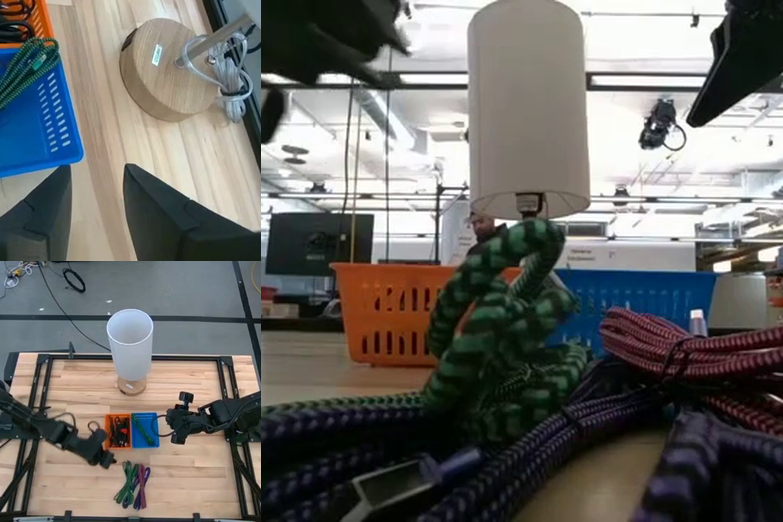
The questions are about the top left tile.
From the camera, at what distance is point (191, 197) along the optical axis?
37.9 centimetres

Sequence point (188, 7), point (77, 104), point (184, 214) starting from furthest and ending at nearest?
point (188, 7)
point (77, 104)
point (184, 214)

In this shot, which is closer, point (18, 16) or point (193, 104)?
point (18, 16)

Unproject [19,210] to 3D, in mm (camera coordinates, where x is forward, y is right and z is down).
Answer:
(63, -26, 19)

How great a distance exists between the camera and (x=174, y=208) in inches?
2.92

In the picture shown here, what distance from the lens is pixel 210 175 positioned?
407mm

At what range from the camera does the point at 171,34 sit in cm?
39.6

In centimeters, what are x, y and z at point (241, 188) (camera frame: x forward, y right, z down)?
(43.0, 15.2, 8.2)

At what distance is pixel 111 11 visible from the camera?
1.301 feet

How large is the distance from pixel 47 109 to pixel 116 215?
0.141 meters

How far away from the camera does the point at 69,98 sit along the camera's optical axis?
0.253 m

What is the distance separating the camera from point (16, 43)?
10.29 inches

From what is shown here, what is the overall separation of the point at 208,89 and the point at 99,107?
15.1cm

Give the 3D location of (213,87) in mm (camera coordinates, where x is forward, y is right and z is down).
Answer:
(401, 108, -57)

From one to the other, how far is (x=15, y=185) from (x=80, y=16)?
0.236 metres

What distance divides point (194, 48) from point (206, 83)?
5.6cm

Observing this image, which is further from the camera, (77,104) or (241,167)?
(241,167)

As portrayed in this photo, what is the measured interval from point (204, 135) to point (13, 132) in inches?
10.48

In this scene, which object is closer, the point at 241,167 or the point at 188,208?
the point at 188,208

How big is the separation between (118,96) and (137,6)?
0.158 metres

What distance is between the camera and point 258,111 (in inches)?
18.35

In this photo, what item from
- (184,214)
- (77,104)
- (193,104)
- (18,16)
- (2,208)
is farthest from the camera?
(193,104)

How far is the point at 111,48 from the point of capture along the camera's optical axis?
0.378 m
